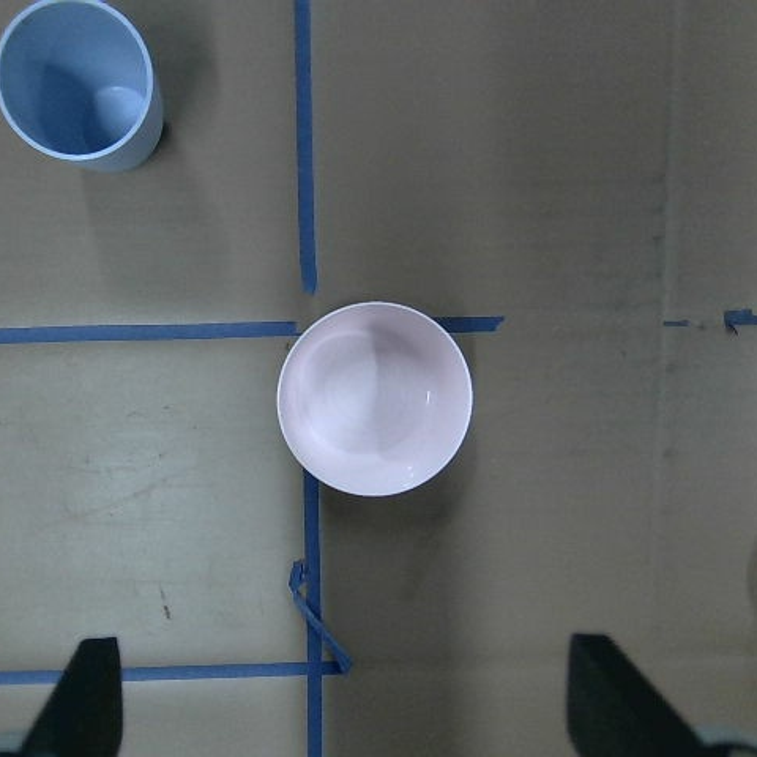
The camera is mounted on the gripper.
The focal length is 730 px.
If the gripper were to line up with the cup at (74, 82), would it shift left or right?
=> left
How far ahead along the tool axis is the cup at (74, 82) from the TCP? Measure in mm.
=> ~303 millimeters
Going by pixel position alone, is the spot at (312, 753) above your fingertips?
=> no
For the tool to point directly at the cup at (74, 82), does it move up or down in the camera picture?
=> up
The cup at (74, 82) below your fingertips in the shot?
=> no
